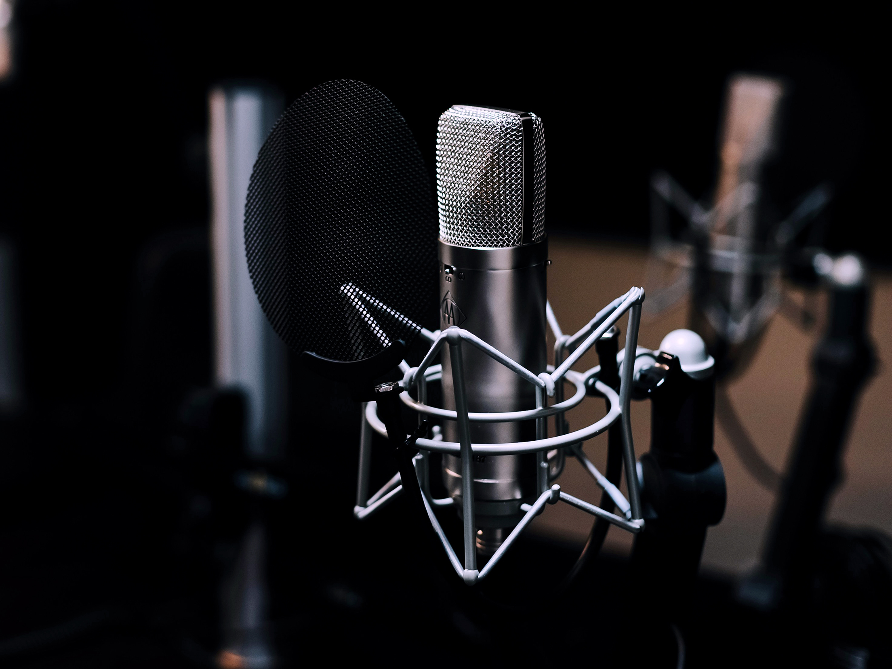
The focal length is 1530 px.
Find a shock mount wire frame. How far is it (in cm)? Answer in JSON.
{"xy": [517, 448], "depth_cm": 66.2}
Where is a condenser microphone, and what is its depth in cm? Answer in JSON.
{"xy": [494, 301], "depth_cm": 68.3}
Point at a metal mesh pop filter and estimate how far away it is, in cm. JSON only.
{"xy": [341, 224], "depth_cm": 69.4}
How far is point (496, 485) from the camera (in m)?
0.701
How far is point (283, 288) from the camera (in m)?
0.710
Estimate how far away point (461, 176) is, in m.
0.701
